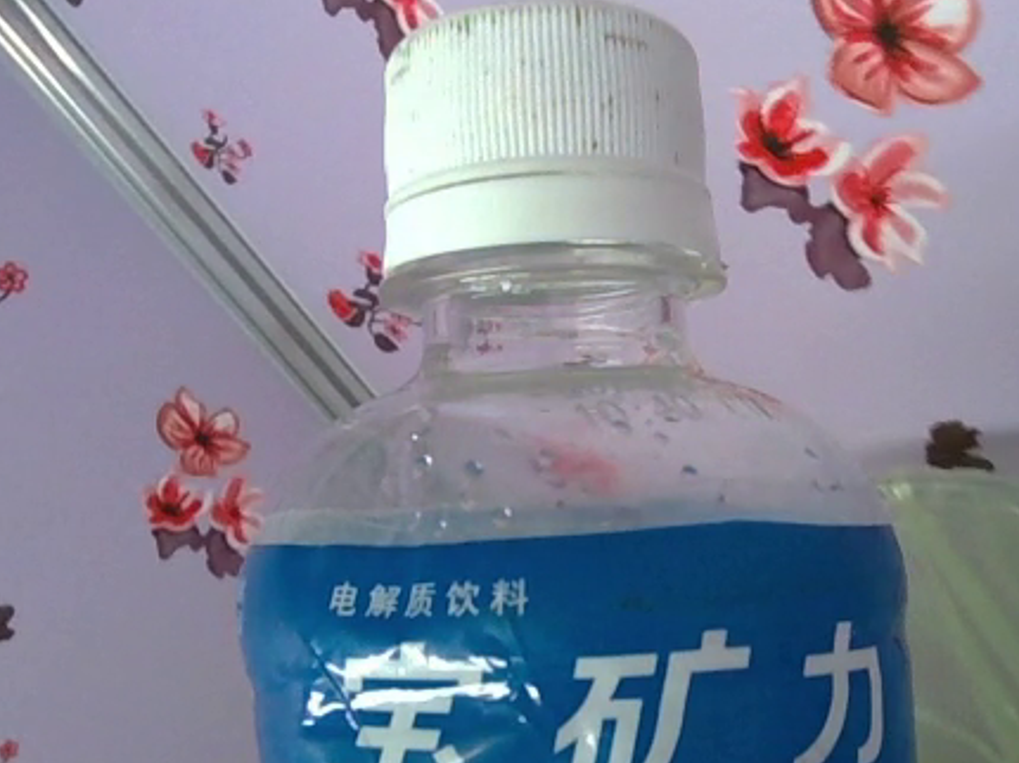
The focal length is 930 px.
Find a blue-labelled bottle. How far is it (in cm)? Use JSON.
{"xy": [577, 595], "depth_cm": 6.2}
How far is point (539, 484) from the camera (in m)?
0.068
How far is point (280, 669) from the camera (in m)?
0.068
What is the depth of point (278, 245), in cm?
66.4
